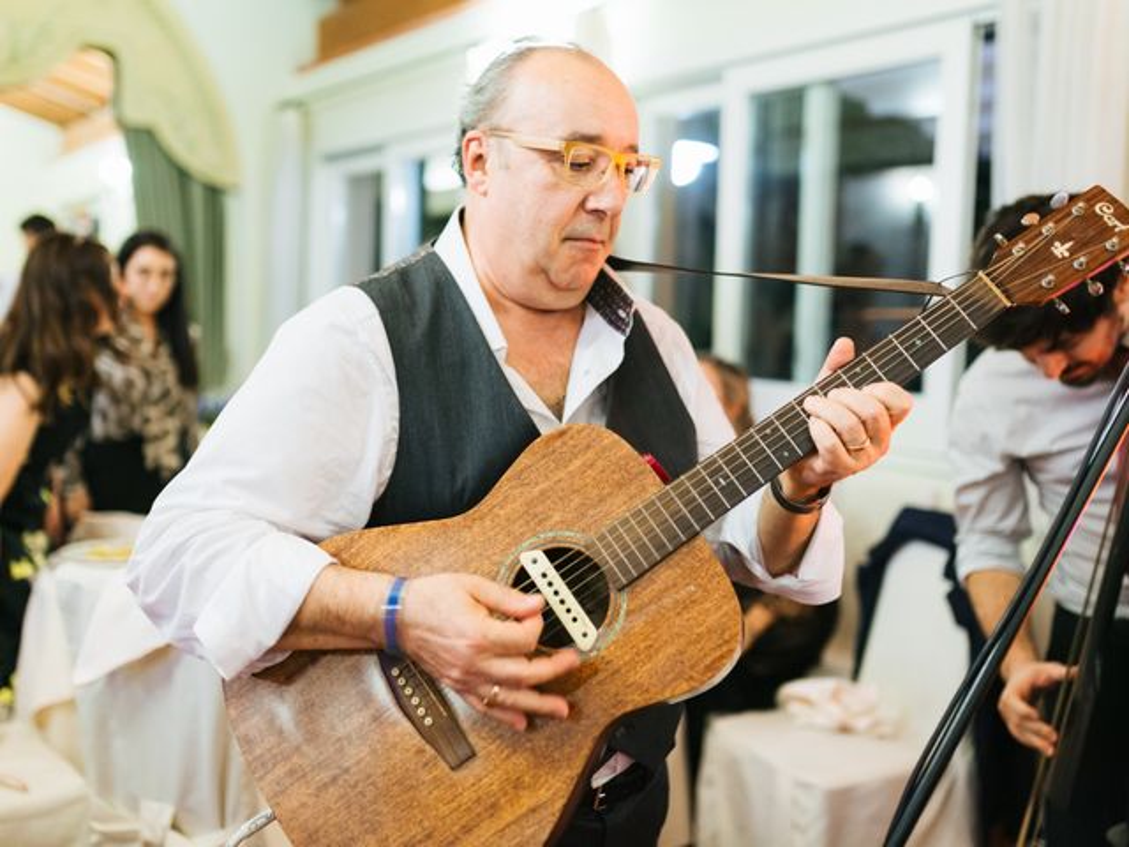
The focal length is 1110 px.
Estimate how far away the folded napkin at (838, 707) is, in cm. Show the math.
Opposite edges: (777, 693), (901, 717)
Physical size ≈ 31.1 cm
Apparent size = √((901 − 777)² + (717 − 693)²) = 126 px
Distance = focal length × physical size / apparent size = 1110 × 31.1 / 126 = 274.0 cm
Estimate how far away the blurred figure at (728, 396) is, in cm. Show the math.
Opposite edges: (703, 353), (742, 433)
Physical size ≈ 27.5 cm
Apparent size = √((742 − 703)² + (433 − 353)²) = 89 px
Distance = focal length × physical size / apparent size = 1110 × 27.5 / 89 = 343.0 cm
